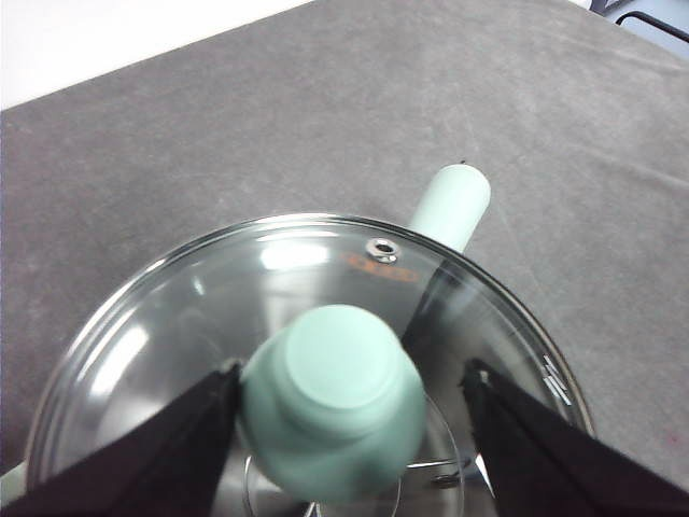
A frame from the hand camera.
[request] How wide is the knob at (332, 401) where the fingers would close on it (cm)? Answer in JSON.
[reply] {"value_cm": 4.5}
